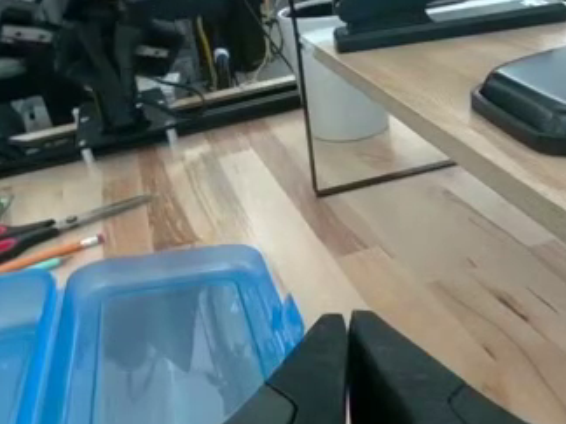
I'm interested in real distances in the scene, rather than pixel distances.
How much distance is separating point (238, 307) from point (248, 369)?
0.07m

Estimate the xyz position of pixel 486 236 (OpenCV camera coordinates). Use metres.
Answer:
(0.158, 0.019, 0.432)

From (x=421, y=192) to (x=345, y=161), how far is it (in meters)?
0.11

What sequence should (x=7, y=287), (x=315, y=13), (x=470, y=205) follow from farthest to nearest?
(x=315, y=13), (x=470, y=205), (x=7, y=287)

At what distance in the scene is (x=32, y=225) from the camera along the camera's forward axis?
56.0 centimetres

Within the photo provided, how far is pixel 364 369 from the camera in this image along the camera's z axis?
0.276ft

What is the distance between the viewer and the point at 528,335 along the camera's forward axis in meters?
0.32

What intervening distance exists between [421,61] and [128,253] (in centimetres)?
29.8

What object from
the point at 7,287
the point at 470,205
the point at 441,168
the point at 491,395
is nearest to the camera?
the point at 491,395

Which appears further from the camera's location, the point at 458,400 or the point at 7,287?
the point at 7,287

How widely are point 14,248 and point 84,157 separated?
207 mm

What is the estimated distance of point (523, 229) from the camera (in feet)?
1.41

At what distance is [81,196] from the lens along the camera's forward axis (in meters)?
0.62

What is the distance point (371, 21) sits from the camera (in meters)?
0.38

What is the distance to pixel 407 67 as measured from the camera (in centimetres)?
32.8

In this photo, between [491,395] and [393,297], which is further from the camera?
[393,297]

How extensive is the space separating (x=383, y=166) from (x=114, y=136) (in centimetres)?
35.0

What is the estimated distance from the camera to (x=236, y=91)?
82.1cm

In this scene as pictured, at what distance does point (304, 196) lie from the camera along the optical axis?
54.2 cm

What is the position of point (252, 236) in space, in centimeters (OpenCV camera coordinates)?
(-2.6, 2.2, 49.0)

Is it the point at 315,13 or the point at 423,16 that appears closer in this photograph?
the point at 423,16

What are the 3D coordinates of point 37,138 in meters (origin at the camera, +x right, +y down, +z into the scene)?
(-0.334, -0.099, 0.779)

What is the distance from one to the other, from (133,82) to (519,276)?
1.423 ft
